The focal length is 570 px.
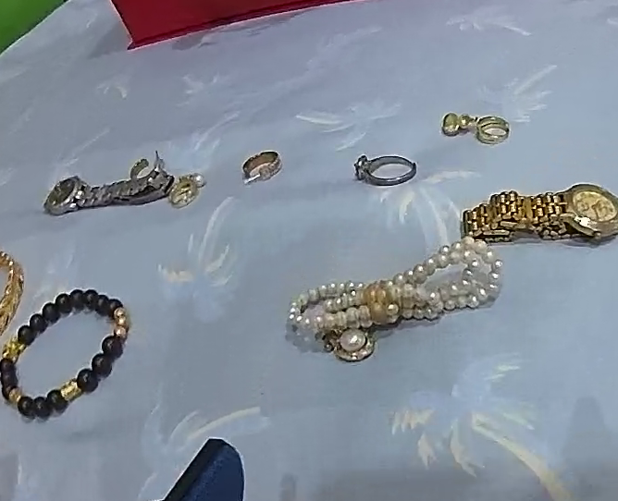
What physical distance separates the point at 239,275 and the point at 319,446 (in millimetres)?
79

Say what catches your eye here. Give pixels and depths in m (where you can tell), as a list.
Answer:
- black bead bracelet (67, 353)
- silver watch (107, 192): 0.284 m
- pearl bracelet (398, 298)
- gold watch (546, 213): 0.181 m

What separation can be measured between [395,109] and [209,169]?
0.09m

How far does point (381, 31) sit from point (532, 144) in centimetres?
15.1

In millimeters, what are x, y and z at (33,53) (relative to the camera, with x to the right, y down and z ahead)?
(-311, -212, 550)

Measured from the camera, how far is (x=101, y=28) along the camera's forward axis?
1.739 feet

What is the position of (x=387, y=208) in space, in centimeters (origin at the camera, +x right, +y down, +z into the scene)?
(2.9, -1.6, 21.5)

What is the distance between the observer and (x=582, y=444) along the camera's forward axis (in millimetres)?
132

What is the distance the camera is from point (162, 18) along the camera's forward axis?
42.8cm

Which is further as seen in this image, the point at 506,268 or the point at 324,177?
the point at 324,177

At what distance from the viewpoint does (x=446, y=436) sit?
147 millimetres

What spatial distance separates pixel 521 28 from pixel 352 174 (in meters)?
0.15

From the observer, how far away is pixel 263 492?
15.3cm

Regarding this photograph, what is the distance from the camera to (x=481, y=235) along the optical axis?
0.19 meters

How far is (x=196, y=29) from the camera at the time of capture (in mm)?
425

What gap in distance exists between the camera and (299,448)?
15.9 cm

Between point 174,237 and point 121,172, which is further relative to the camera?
point 121,172
